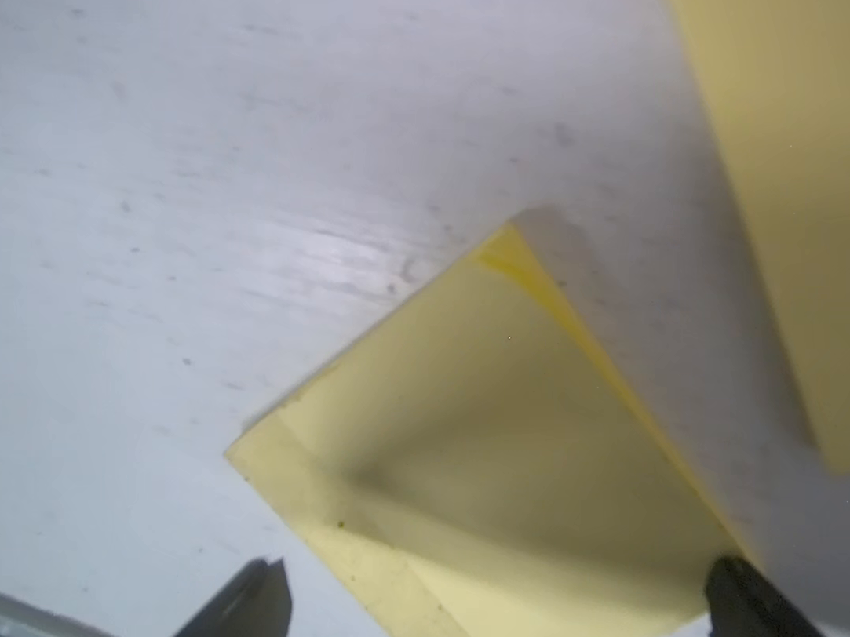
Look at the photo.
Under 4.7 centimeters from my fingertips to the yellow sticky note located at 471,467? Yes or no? Yes.
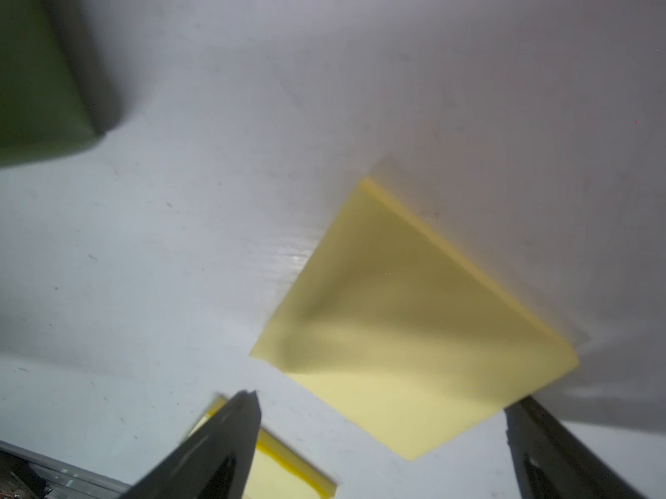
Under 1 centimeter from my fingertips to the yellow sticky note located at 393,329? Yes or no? No.
